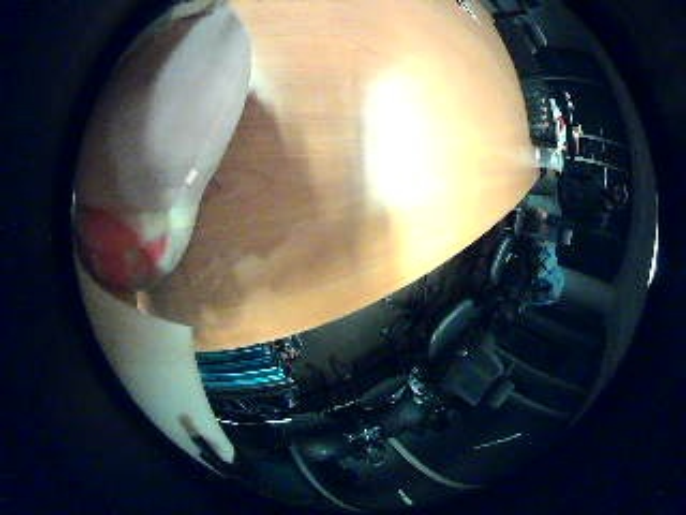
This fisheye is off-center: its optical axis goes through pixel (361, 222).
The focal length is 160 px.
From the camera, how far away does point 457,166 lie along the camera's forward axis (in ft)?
0.583

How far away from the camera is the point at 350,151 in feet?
0.369

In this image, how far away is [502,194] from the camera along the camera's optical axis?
0.948ft

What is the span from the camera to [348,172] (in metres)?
0.116

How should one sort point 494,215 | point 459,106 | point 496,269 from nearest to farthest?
1. point 459,106
2. point 494,215
3. point 496,269

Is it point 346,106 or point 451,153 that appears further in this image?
point 451,153

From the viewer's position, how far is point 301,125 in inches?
3.63

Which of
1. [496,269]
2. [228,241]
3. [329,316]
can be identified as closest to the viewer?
[228,241]

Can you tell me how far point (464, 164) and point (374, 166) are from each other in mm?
144

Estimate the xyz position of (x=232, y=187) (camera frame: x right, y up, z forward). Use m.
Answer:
(-0.080, 0.020, 0.081)

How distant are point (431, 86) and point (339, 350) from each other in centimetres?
172.3

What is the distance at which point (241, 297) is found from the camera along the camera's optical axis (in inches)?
3.75

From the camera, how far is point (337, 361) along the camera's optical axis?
1.219 meters

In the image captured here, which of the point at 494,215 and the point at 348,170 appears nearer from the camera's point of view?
the point at 348,170

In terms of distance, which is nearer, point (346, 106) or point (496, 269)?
point (346, 106)

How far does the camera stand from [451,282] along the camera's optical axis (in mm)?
1765

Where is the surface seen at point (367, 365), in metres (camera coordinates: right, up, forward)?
(0.069, -1.715, 1.463)

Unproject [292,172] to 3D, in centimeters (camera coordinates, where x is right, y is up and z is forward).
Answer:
(-4.5, 3.1, 9.7)

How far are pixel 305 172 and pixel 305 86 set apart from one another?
2.43 inches

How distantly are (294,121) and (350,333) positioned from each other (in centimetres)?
150.9

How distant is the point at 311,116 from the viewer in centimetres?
9.4

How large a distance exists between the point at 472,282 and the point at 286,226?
7.901 ft

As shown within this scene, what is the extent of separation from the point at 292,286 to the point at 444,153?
0.660ft
